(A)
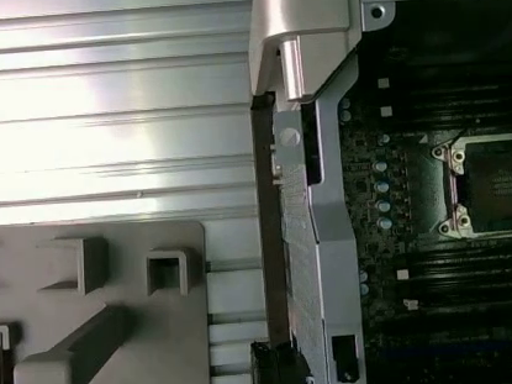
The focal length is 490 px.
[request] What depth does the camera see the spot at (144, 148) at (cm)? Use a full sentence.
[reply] From where the picture was taken, the spot at (144, 148) is about 37 centimeters away.
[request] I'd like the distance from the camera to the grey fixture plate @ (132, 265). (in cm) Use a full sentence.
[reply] The z-distance from the camera to the grey fixture plate @ (132, 265) is 37 centimeters.
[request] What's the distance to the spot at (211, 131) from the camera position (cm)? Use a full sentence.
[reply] The camera sees the spot at (211, 131) at a depth of 37 centimeters.
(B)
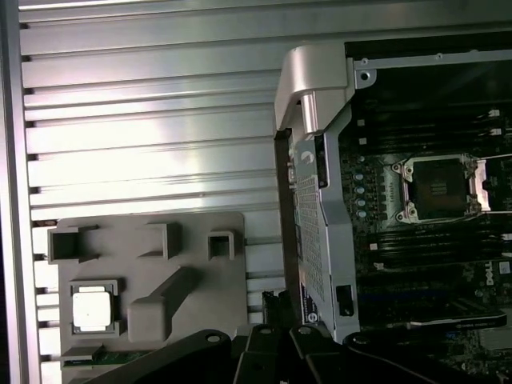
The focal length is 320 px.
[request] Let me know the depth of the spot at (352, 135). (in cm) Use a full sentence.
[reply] The distance between the lens and the spot at (352, 135) is 35 centimeters.
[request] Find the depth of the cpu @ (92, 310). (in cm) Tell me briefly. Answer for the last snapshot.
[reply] The cpu @ (92, 310) appears at a camera distance of 35 centimeters.
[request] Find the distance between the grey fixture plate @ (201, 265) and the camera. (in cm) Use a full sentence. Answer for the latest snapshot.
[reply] The picture puts the grey fixture plate @ (201, 265) at a depth of 37 centimeters.
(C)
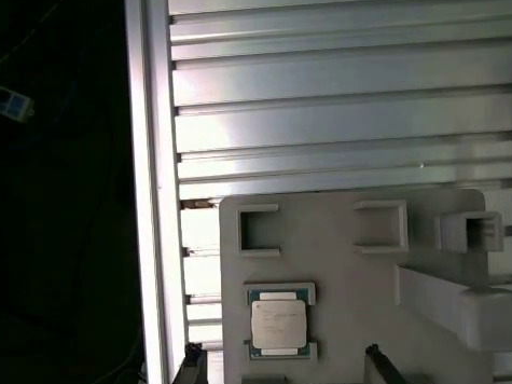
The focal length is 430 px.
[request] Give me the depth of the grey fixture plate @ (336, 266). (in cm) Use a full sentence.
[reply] The grey fixture plate @ (336, 266) appears at a camera distance of 35 centimeters.
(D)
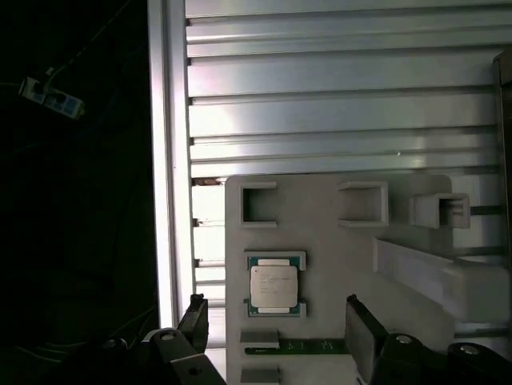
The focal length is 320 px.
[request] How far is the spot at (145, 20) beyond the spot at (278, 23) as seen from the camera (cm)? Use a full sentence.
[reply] Seen from the camera, the spot at (145, 20) lies further off than the spot at (278, 23) by about 82 centimeters.
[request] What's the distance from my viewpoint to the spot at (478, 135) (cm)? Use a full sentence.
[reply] The camera sees the spot at (478, 135) at a depth of 31 centimeters.
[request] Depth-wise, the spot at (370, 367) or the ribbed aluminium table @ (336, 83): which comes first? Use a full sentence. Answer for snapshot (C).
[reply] Between the ribbed aluminium table @ (336, 83) and the spot at (370, 367), the nearer to the camera turns out to be the spot at (370, 367).
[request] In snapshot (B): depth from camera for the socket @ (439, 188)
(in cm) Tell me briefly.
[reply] The socket @ (439, 188) lies at roughly 35 centimeters from the camera.
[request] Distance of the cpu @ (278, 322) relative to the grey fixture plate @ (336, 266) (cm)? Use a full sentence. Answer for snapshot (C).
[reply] In the real scene, the grey fixture plate @ (336, 266) and the cpu @ (278, 322) are separated by 7 centimeters, point to point.
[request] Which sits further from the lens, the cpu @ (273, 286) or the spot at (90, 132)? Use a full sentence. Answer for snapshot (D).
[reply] From the camera's viewpoint, the farther of the spot at (90, 132) and the cpu @ (273, 286) is the spot at (90, 132).
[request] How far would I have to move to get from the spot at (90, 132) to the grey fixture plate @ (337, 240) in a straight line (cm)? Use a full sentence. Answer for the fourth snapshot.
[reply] The 3D distance between the spot at (90, 132) and the grey fixture plate @ (337, 240) comes to 110 centimeters.
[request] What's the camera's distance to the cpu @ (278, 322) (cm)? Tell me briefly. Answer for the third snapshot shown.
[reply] From the lens, the cpu @ (278, 322) is about 33 centimeters away.
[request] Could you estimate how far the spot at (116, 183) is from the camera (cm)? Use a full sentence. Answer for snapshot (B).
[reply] Along the camera's viewing axis, the spot at (116, 183) is 37 centimeters out.
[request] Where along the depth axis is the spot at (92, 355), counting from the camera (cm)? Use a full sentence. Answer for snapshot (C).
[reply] Relative to the camera, the spot at (92, 355) sits at a depth of 116 centimeters.
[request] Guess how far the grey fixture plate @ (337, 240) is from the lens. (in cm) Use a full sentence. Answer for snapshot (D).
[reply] Along the camera's viewing axis, the grey fixture plate @ (337, 240) is 30 centimeters out.
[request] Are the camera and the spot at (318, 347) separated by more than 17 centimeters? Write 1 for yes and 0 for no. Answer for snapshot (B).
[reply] 0
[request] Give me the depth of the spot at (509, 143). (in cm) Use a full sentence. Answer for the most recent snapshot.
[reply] The range from the camera to the spot at (509, 143) is 29 centimeters.
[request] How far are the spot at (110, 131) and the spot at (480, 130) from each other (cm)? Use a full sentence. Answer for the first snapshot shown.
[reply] The Euclidean distance from the spot at (110, 131) to the spot at (480, 130) measures 28 centimeters.
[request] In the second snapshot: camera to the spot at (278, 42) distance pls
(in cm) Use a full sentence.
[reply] Seen from the camera, the spot at (278, 42) lies at a depth of 38 centimeters.
